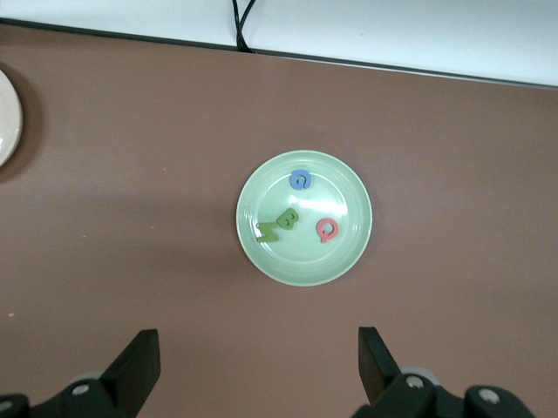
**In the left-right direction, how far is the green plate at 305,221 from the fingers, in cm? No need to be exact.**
5 centimetres right

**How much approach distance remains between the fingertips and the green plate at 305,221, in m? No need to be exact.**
0.35 metres

